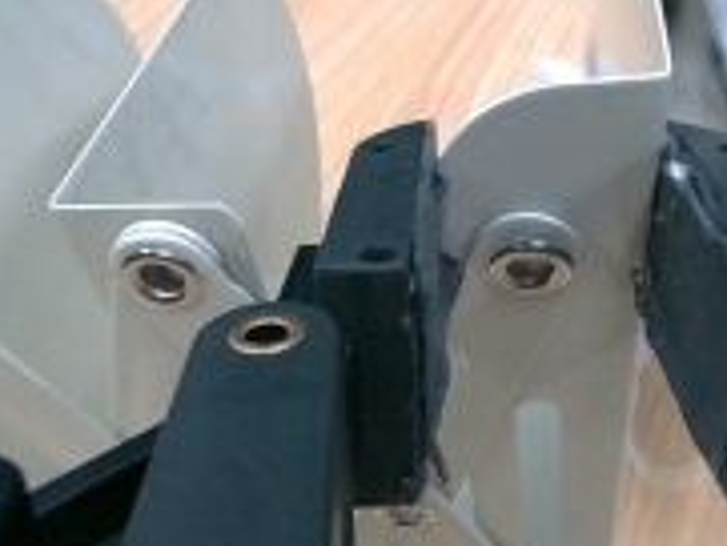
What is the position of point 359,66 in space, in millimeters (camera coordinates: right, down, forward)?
(-1, -100, 420)

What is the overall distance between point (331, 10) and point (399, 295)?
1.339ft

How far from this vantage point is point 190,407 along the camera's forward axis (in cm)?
6.9

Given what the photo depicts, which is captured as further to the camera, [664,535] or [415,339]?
[664,535]

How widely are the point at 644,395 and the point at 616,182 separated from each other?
0.567ft

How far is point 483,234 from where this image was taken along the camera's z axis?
0.349 ft

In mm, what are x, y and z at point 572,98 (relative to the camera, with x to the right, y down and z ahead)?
(24, -20, 97)

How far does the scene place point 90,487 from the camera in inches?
2.98

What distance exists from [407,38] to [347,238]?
0.365 m

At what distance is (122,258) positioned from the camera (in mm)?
103

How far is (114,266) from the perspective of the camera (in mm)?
104

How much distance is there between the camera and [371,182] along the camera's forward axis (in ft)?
0.315

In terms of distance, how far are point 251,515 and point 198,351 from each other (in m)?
0.021

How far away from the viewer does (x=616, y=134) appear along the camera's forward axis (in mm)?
99

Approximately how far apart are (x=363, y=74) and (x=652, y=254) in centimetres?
32.5

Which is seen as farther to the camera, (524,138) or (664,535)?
(664,535)

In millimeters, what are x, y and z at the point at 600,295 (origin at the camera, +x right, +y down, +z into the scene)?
(32, 3, 114)

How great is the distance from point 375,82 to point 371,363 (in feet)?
1.106

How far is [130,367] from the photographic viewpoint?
0.115 metres

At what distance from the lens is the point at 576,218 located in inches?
4.17
